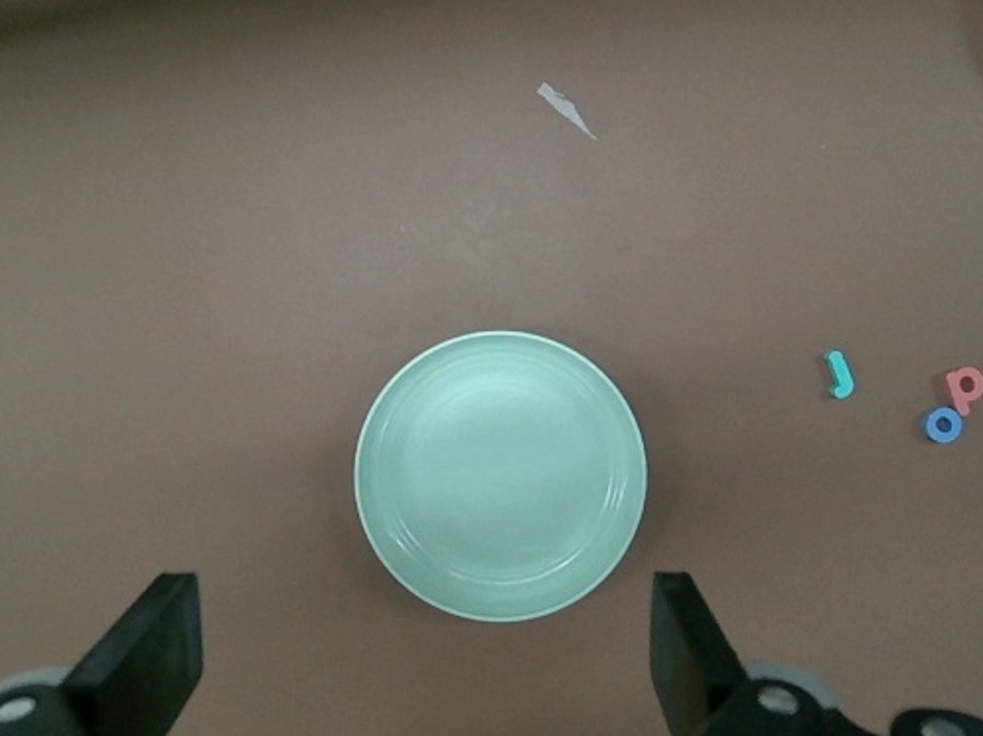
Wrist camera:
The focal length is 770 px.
**Question:** Width of the green plate please. Answer in a sentence.
**Answer:** From the image, the width of the green plate is estimated at 7.8 inches.

